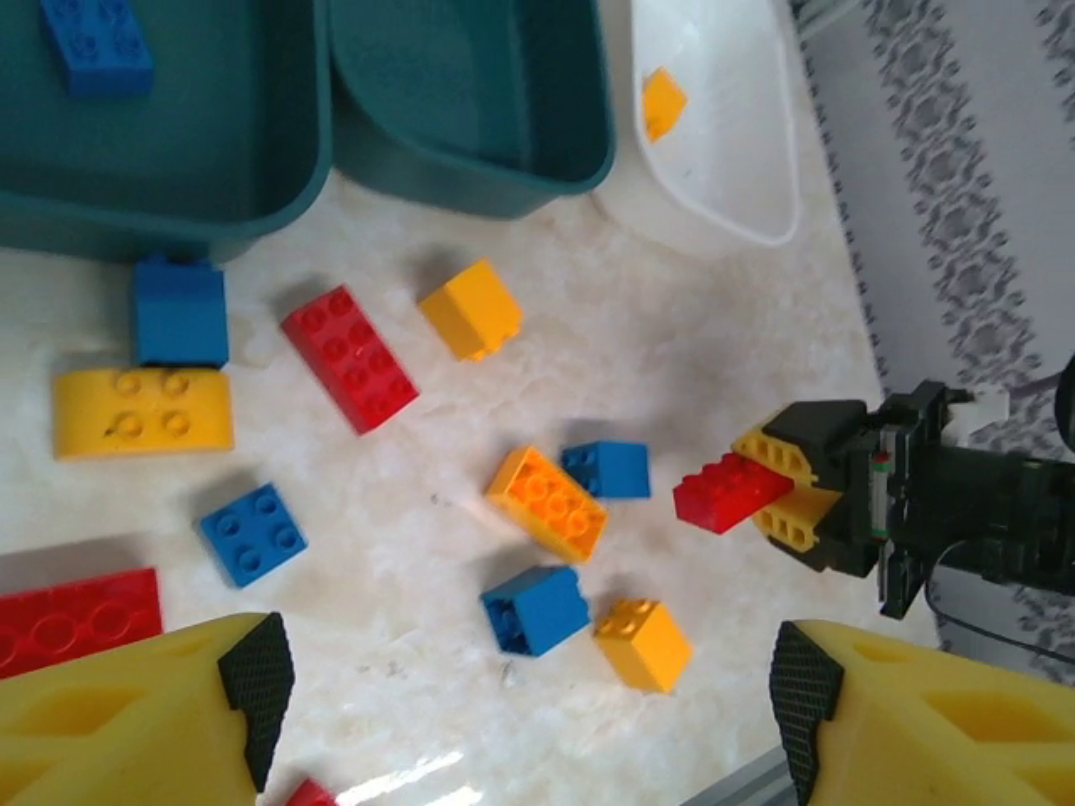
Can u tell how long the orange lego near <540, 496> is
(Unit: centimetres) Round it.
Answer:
7 cm
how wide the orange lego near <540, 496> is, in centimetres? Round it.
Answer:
4 cm
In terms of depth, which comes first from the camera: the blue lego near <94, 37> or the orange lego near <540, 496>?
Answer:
the blue lego
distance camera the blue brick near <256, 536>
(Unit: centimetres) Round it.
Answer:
26 cm
